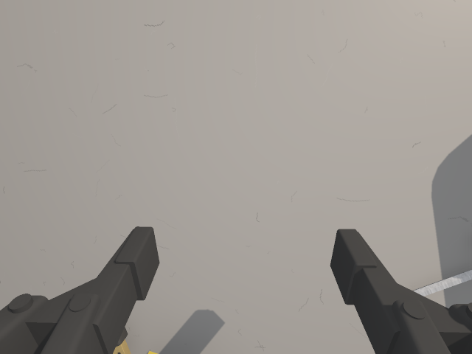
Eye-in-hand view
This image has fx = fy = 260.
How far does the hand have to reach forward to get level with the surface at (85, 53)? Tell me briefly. Looks like 71 mm.
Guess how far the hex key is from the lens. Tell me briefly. Around 128 mm.
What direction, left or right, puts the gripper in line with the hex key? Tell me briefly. Should be right.
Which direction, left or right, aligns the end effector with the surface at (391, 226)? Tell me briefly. right
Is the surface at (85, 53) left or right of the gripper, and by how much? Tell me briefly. Roughly 83 mm left for the surface at (85, 53).
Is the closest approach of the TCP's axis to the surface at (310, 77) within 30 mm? no
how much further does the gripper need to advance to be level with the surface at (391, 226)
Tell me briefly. 32 mm more.
